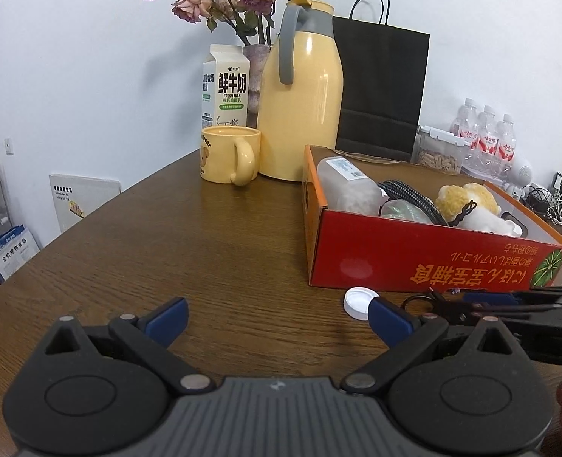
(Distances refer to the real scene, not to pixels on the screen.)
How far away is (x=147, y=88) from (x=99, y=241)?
612mm

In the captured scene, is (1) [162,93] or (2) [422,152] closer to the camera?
(2) [422,152]

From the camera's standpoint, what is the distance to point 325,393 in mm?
55

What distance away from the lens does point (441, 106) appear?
0.569 metres

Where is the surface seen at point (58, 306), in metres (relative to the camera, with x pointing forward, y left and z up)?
(0.166, 0.177, -0.062)

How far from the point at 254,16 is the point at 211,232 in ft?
1.473

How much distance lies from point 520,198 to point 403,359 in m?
0.819

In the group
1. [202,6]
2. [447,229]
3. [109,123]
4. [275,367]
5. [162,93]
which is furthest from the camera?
[109,123]

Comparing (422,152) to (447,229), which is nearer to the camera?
(447,229)

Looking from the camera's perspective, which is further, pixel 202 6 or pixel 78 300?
pixel 202 6

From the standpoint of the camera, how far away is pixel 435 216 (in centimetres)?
23.2

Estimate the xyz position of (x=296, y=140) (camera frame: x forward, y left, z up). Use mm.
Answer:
(425, -24, 137)

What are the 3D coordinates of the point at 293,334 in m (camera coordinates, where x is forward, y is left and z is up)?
(0.184, -0.009, -0.072)

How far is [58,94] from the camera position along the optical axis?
2.292 feet

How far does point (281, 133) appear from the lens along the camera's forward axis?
0.424 meters

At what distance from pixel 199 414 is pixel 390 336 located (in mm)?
92

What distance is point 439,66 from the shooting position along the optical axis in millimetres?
524

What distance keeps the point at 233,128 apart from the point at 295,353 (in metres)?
0.400

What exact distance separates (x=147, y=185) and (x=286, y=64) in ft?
0.895

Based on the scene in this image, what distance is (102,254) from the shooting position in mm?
235

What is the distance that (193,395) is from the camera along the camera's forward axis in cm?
5.5

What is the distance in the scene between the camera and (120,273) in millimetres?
216

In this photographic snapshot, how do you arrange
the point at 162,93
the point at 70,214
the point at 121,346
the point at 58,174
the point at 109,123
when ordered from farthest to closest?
the point at 70,214
the point at 58,174
the point at 109,123
the point at 162,93
the point at 121,346
